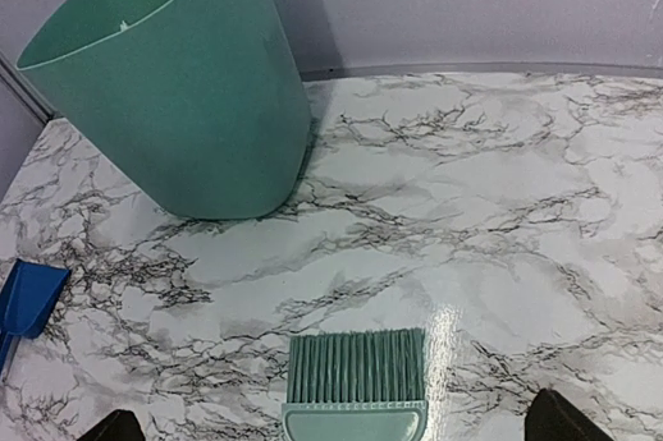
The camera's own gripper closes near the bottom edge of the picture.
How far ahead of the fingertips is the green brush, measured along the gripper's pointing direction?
16.8 centimetres.
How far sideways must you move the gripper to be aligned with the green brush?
Right by 3.1 centimetres.
